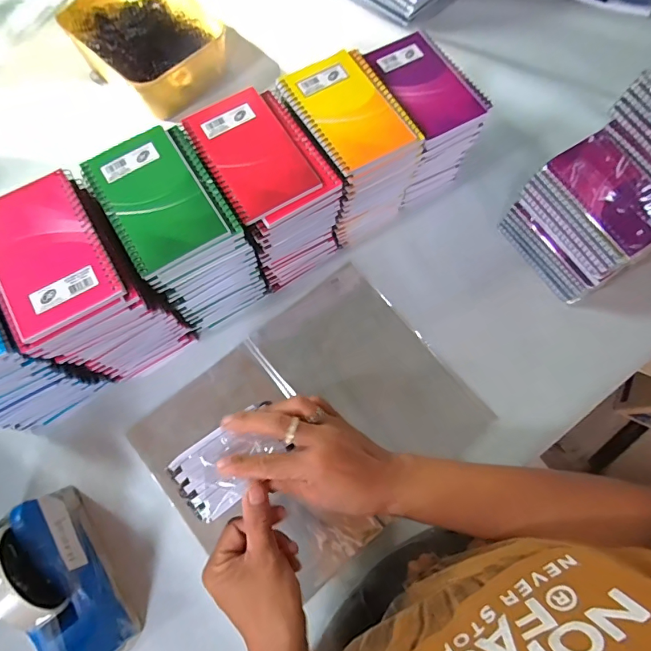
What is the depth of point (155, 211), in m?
0.369
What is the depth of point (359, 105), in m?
0.415
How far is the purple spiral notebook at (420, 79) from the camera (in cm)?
46.1
